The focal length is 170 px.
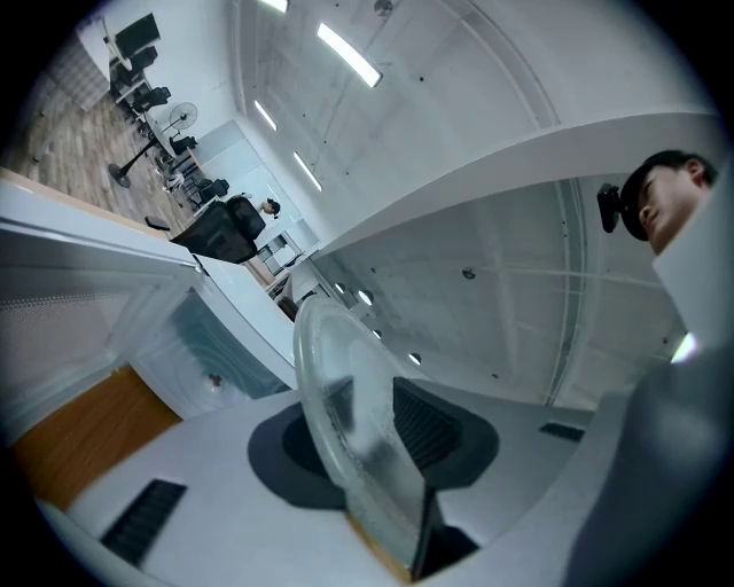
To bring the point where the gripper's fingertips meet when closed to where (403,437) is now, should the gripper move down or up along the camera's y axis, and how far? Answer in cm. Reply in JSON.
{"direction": "down", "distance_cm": 3.2}

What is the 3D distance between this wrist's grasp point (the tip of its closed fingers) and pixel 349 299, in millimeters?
6188

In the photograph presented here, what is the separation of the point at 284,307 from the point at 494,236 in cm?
230.0

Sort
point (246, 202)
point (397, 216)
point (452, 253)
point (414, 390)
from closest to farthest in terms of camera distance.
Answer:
point (414, 390)
point (246, 202)
point (397, 216)
point (452, 253)

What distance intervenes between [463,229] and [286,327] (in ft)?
7.75

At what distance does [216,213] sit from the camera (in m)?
0.92

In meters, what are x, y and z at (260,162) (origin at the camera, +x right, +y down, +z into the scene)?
(-2.642, -3.293, 3.252)

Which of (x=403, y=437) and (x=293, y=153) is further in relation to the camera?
(x=293, y=153)

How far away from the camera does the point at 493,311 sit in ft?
8.10

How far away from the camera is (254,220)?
3.483 ft

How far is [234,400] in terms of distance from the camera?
30.0 centimetres

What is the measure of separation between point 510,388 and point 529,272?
3095 millimetres

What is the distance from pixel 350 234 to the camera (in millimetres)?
2510

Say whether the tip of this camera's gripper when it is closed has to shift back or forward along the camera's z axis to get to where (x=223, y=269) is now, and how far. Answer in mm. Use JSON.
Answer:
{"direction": "forward", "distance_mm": 133}

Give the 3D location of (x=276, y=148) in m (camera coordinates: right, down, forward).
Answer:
(-2.265, -3.667, 3.255)

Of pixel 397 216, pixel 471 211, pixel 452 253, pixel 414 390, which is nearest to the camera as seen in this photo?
pixel 414 390

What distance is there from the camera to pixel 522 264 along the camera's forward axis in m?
1.69

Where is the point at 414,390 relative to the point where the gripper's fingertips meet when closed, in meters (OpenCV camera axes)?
(0.016, -0.005, -0.030)

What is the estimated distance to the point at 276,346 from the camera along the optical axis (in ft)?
0.77

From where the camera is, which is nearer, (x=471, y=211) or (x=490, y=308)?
(x=471, y=211)

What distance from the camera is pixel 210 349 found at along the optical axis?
343 millimetres

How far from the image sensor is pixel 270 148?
3274 millimetres

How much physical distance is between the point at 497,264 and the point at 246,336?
2.61 m

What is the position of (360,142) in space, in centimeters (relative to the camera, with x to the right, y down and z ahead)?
(-10.9, -233.4, 214.3)

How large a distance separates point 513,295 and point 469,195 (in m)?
1.99

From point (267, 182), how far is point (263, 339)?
4.90m

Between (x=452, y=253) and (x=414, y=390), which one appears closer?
(x=414, y=390)
